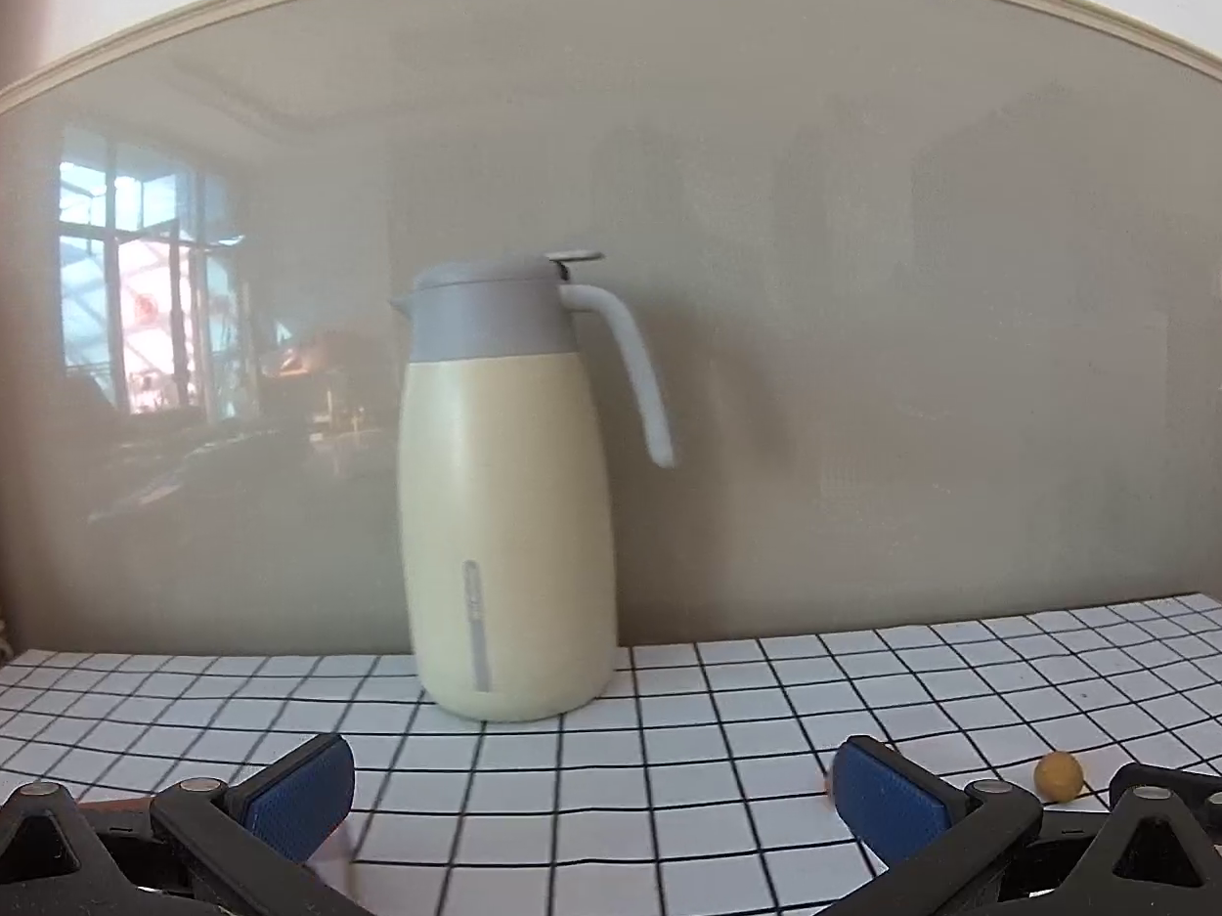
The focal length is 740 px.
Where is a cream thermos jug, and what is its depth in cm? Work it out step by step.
Pixel: (506, 513)
Opposite edges: (522, 255), (550, 714)
Apparent size = √((550 − 522)² + (714 − 255)²) = 460 px
True size ≈ 26.6 cm
Depth = focal length × true size / apparent size = 740 × 26.6 / 460 = 42.8 cm
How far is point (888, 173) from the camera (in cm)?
46.8
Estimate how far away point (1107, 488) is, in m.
0.535
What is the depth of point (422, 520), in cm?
41.0
